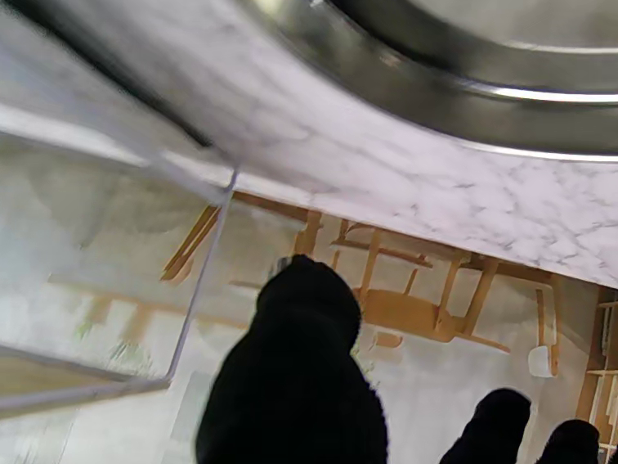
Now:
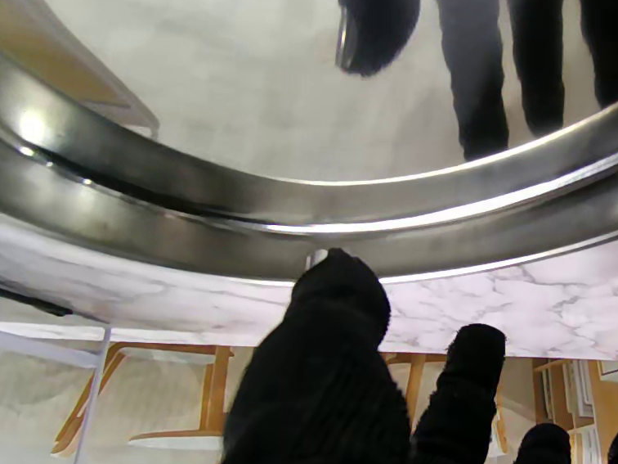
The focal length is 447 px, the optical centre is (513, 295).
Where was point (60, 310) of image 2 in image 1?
[203, 142]
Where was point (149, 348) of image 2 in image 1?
[251, 205]
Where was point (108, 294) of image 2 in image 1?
[252, 133]
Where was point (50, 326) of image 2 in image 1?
[185, 158]
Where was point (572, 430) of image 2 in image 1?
out of view
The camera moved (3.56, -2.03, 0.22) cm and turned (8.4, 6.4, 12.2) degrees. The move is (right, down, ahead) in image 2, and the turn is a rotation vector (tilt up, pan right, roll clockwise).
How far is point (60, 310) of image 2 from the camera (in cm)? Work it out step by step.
In image 1: (203, 142)
Lens distortion: too large to triangulate
Depth ≈ 28.8 cm
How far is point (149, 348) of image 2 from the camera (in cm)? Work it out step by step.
In image 1: (251, 205)
Lens distortion: small
Corrected for the turn = (251, 205) rotated by (-8.4, -6.4, -12.2) degrees = (175, 333)
Shift in x = 175 - 149 = 26 px
Pixels from centre = 175 - 513 = -338 px
Depth = (focal length · move right - pixels from centre · move ahead) / shift = (447 · 3.56 - (-338) · 0.22) / 26 = (1591.32 - (-74.36)) / 26 = 1665.68 / 26 = 64.1 cm
